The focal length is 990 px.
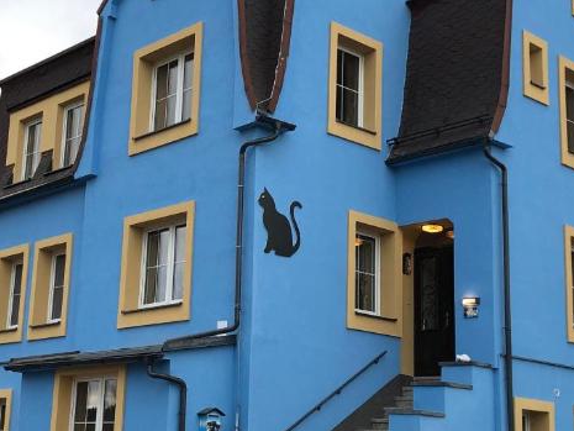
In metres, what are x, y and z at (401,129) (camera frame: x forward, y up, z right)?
(18.14, 1.56, 2.06)

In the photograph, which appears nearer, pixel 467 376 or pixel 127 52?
pixel 467 376

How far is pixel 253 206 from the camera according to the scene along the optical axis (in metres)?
15.5

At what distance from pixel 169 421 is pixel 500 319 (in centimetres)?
550

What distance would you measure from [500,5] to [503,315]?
18.0 ft

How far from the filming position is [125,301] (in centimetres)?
1734

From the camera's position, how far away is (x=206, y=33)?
17466 millimetres

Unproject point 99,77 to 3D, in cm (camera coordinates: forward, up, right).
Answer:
(1931, 272, -369)

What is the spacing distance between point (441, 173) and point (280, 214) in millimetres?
3176

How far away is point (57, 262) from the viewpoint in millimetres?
20302

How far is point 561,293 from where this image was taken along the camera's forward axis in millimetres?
17486

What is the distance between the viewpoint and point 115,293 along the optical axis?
17580 mm

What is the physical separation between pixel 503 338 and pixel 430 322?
2.12m

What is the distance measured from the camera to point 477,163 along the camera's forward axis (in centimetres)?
1676

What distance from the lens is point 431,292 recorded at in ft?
59.0

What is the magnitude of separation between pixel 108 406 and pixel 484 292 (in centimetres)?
649

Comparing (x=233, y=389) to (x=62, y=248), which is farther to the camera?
(x=62, y=248)

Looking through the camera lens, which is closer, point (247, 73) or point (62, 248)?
point (247, 73)

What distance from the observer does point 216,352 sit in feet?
49.2

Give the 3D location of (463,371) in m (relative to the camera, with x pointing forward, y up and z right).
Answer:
(15.42, -2.40, 2.70)

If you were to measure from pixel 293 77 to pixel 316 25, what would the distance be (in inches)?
49.7
